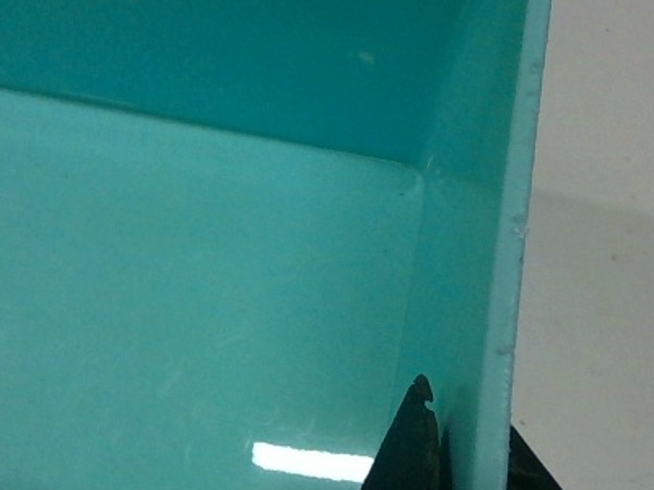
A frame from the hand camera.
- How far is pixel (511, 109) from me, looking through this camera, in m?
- It's about 0.090 m away.
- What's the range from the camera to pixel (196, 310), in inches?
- The camera is 7.2 in from pixel (196, 310).
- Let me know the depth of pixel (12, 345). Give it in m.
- It's about 0.180 m away.
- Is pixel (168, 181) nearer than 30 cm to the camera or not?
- Yes
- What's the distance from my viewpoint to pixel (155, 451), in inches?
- The camera is 6.6 in from pixel (155, 451).
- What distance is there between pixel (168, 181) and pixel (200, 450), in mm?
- Approximately 78 mm.
